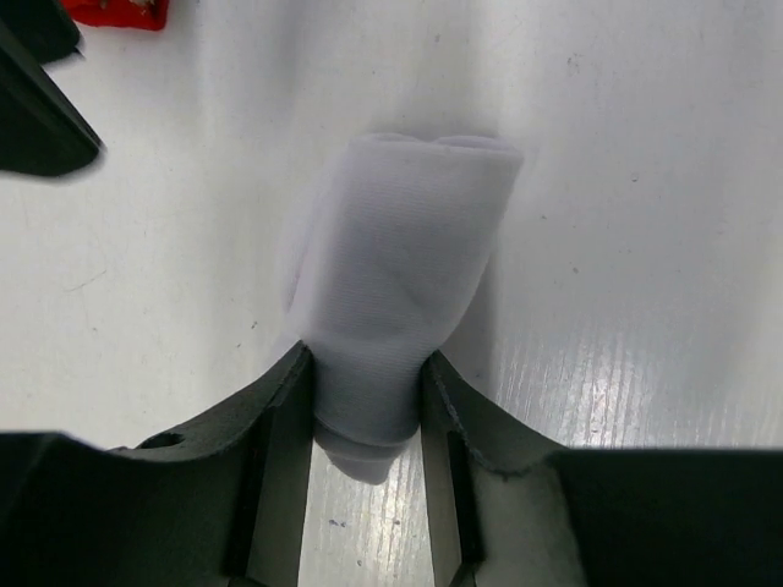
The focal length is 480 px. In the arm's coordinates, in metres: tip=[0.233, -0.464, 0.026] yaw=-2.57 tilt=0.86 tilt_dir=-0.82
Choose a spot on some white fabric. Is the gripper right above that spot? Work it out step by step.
White fabric: pixel (387, 253)
Going straight down, the gripper lands at: (370, 353)
Gap right in the picture: about 0.011 m
Gap up in the picture: about 0.030 m
Picture right, in the arm's axes = (cos(yaw), sin(yaw)) = (cos(-2.57), sin(-2.57)) = (-0.841, -0.541)
Picture up, in the arm's axes = (-sin(yaw), cos(yaw)) = (0.541, -0.841)
Move = gap right * picture right + gap up * picture up = 0.011 * (-0.841, -0.541) + 0.030 * (0.541, -0.841) = (0.007, -0.031) m
New position = tip + move = (0.233, -0.464) + (0.007, -0.031) = (0.240, -0.495) m
Distance to move = sqrt(0.007^2 + (-0.031)^2) = 0.032 m
Lined up (within 0.02 m)? 0.032 >= 0.02, so no
